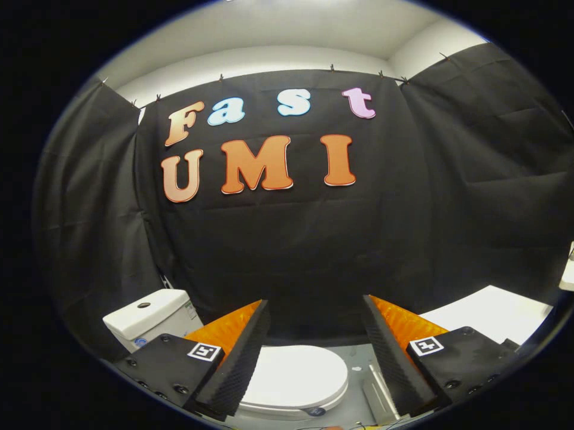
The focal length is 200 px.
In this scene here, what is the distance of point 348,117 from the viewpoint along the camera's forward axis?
0.993 metres

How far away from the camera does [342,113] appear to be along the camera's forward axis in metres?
0.997

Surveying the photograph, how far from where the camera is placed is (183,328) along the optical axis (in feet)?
1.577

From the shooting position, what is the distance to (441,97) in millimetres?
752

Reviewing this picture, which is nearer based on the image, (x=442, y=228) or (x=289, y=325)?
(x=442, y=228)

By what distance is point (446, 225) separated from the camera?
810mm

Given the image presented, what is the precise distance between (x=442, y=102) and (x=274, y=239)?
1488mm

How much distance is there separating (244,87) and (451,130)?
4.604 ft

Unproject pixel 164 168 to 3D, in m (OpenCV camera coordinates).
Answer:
(-0.850, -0.368, 1.110)

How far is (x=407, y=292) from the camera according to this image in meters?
0.879

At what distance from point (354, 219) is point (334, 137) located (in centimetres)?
53.8

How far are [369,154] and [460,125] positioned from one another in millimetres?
708

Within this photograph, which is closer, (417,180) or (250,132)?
(417,180)

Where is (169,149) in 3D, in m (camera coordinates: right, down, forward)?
(-0.833, -0.520, 1.112)

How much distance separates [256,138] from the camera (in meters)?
1.030

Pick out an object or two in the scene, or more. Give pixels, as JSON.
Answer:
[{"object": "tank", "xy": [151, 316]}, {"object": "white board", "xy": [488, 313]}, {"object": "toilet lid", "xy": [297, 376]}]

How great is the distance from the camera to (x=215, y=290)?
1.078 meters
